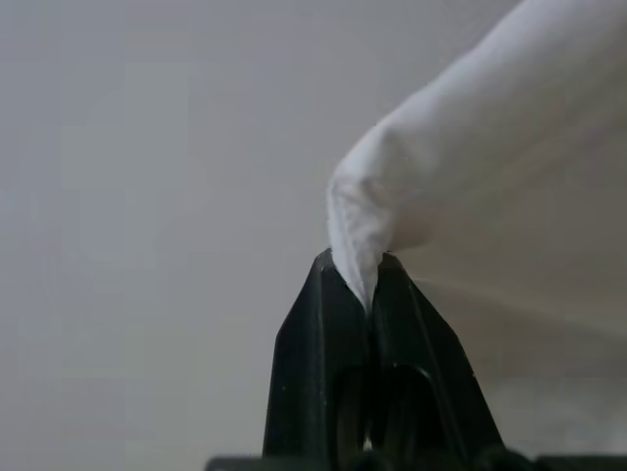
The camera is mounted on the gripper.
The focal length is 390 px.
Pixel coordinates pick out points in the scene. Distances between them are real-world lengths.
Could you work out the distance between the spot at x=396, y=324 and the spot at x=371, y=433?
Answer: 0.020 m
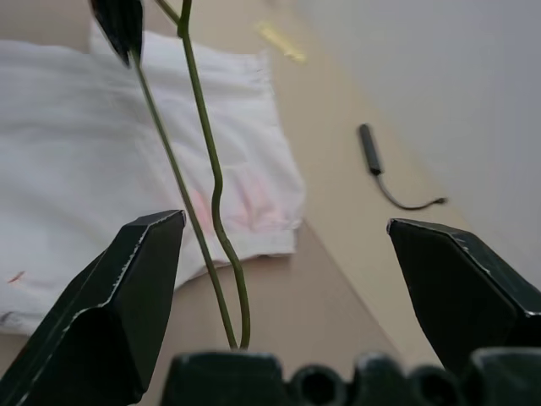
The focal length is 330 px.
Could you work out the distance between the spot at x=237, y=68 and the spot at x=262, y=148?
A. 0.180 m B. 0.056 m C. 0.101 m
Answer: A
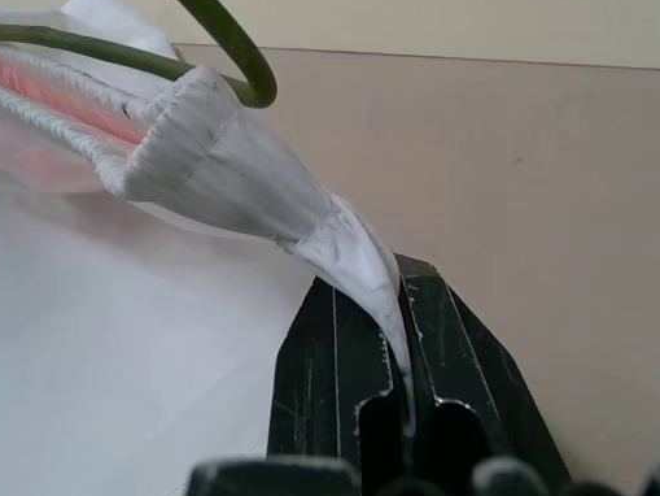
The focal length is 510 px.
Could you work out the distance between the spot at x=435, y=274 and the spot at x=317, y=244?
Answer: 0.017 m
